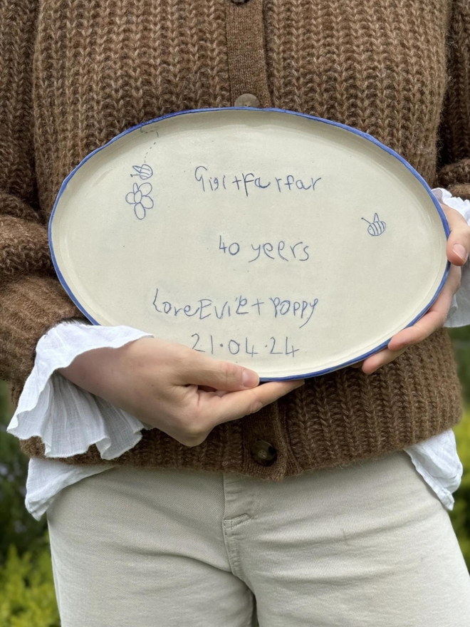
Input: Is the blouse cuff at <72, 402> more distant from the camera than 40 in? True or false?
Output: false
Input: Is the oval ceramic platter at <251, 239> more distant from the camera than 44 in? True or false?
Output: false
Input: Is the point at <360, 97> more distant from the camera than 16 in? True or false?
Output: true
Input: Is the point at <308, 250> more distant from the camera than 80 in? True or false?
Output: false
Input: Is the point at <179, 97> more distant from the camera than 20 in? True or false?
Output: true
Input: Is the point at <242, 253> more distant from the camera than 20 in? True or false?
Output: true
